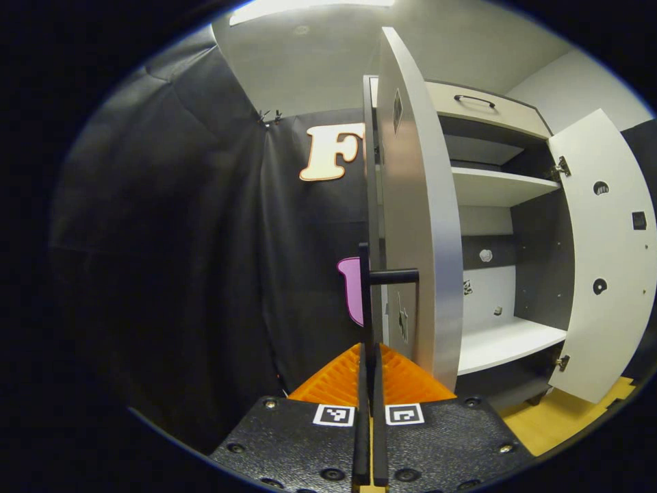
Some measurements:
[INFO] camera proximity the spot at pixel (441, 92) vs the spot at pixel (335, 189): spot at pixel (441, 92)
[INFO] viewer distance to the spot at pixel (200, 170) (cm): 21.8
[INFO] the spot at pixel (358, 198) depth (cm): 32.4
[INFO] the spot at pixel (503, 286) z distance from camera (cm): 22.2
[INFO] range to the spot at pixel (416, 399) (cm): 6.8
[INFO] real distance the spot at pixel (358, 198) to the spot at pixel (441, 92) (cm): 21.2
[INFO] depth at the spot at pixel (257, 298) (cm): 32.0
